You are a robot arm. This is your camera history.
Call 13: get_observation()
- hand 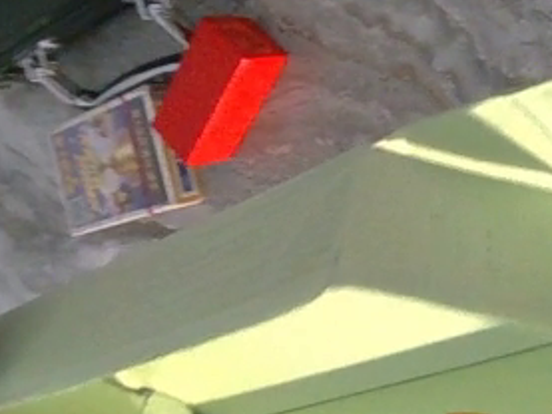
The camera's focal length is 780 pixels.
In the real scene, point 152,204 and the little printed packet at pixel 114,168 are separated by 31 mm, point to point.
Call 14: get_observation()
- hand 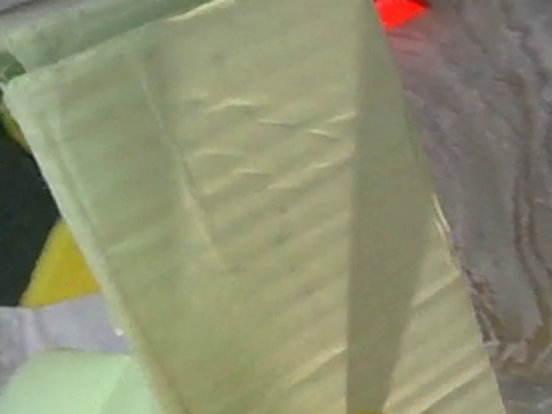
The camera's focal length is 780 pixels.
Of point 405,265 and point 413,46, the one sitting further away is point 413,46.
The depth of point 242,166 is 83 mm.
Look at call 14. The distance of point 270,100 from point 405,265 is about 28 mm.
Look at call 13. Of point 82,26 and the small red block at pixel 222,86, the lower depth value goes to the small red block at pixel 222,86.
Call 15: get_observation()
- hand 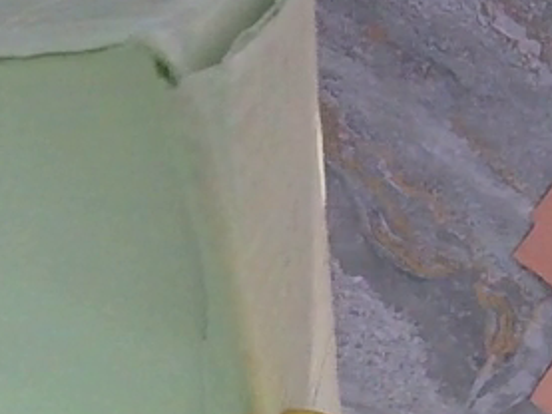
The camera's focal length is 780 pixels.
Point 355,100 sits 305 mm from the camera.
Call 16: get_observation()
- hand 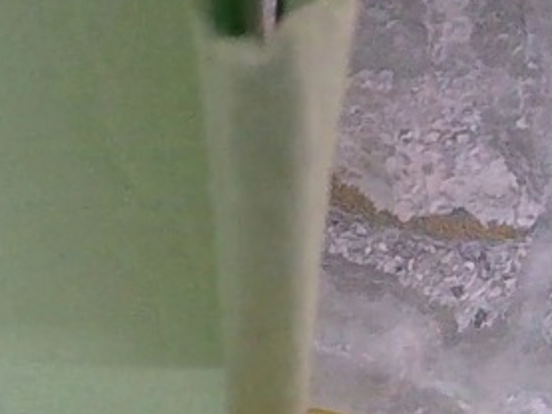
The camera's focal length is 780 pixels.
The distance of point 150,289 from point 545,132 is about 64 mm.
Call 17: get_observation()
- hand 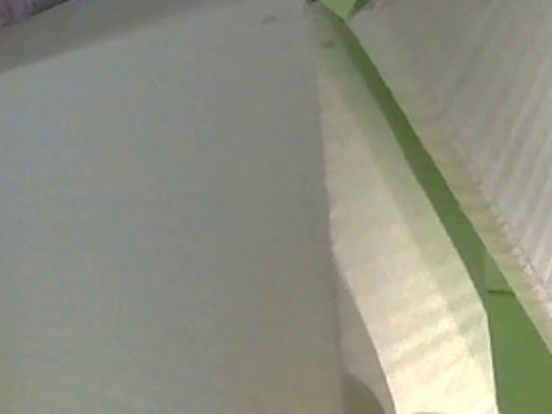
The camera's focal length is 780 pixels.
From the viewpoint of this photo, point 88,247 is 125 mm away.
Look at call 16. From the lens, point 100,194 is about 97 mm away.
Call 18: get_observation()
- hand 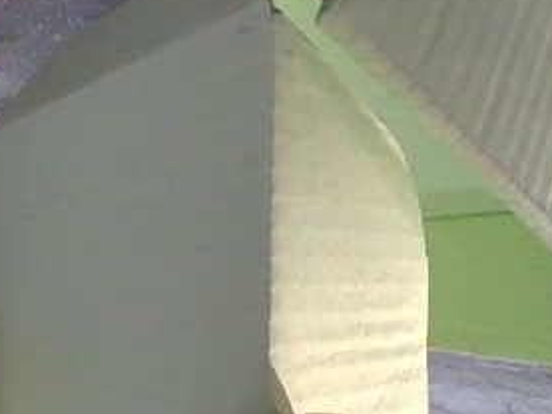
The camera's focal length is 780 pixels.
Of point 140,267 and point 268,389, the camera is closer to point 268,389.
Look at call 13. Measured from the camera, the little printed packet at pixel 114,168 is 388 mm away.
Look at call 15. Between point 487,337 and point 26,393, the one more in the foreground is point 26,393.
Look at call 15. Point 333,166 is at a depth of 304 mm.
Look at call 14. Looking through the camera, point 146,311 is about 81 mm away.
